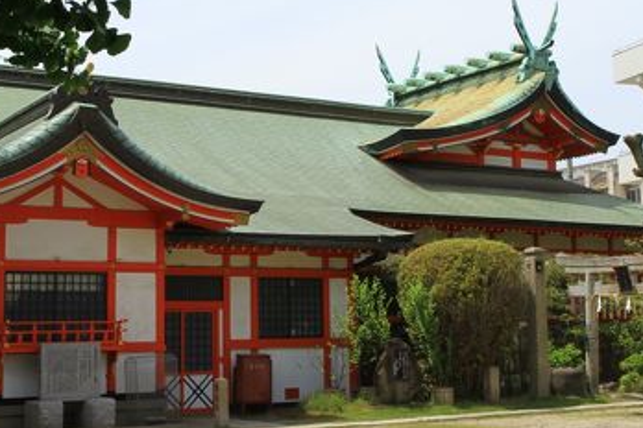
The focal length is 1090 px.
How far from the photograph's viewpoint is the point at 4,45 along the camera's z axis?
5.41m

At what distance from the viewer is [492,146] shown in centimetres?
2913

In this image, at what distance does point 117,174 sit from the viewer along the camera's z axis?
18028 millimetres

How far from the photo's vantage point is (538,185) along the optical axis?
29107 mm

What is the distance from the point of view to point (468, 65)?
108 feet

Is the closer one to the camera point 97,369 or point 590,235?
point 97,369

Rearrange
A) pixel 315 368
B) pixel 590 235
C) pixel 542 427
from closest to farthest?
pixel 542 427, pixel 315 368, pixel 590 235

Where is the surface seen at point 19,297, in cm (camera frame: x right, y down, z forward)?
(-501, 139, 1802)

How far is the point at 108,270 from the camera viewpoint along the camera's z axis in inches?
738

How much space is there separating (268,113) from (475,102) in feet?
19.9

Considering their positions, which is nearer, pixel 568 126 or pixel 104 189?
pixel 104 189

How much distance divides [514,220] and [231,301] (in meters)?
7.44

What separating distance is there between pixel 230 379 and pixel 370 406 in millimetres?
2748

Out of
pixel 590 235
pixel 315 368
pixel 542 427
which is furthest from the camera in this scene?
pixel 590 235

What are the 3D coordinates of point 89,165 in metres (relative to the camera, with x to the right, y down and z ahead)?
(-3.86, -0.81, 18.00)

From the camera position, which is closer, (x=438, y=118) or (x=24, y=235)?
(x=24, y=235)

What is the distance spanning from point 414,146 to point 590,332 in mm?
7129

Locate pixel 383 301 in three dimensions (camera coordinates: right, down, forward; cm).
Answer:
(124, 176, 2223)

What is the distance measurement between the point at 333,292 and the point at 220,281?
2482 millimetres

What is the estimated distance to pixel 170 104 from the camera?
27.3m

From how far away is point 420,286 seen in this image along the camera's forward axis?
67.3ft

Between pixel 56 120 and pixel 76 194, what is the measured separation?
1510mm

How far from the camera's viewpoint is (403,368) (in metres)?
21.0
